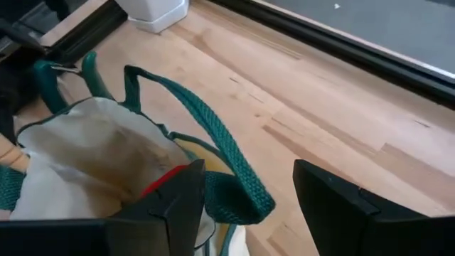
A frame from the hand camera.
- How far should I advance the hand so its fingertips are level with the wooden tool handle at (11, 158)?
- ~1.8 in
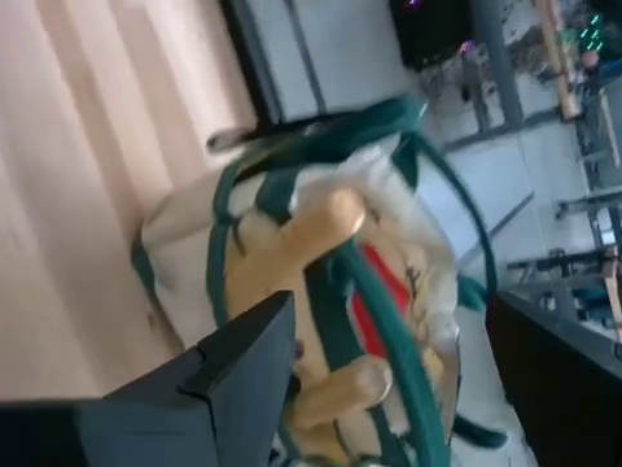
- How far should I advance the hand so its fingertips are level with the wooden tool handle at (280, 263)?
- ~2.4 in
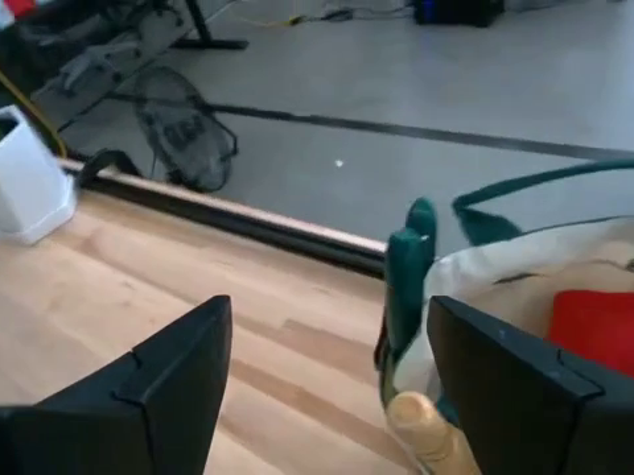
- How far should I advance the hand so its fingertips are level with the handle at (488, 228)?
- ~5.1 in
